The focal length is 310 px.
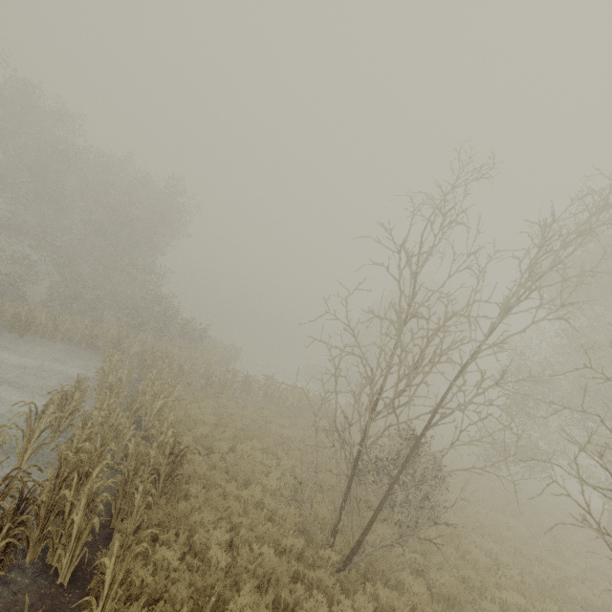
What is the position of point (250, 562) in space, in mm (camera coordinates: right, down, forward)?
(-1179, 5411, 6449)

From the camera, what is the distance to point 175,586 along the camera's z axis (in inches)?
202

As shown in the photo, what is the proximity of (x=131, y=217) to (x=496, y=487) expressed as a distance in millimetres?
33811

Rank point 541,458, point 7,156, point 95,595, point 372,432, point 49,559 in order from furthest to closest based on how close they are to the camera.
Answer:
1. point 7,156
2. point 372,432
3. point 541,458
4. point 49,559
5. point 95,595

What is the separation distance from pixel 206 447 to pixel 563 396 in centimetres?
1709

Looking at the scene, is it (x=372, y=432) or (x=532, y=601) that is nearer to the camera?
(x=532, y=601)

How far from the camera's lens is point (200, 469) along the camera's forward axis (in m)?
8.87

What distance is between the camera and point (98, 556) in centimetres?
550

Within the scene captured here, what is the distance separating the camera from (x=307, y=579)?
21.9 feet

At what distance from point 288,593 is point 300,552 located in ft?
5.13

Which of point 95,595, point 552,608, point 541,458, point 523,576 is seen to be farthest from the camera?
point 541,458

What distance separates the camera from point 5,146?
2331 centimetres

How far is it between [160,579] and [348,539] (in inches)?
202

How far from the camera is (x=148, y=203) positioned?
2950 cm

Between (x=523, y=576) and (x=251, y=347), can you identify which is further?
(x=251, y=347)

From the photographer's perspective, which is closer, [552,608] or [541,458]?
[552,608]

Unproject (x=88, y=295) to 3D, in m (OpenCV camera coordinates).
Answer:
(-17.90, -0.90, 25.17)

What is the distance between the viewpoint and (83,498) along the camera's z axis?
502 cm

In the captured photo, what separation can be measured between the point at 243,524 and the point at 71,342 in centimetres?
1867

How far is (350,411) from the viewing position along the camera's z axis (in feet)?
68.9

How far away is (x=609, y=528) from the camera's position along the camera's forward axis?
1569 cm

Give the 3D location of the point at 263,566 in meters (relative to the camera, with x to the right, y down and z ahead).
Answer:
(-0.83, 5.09, 5.97)
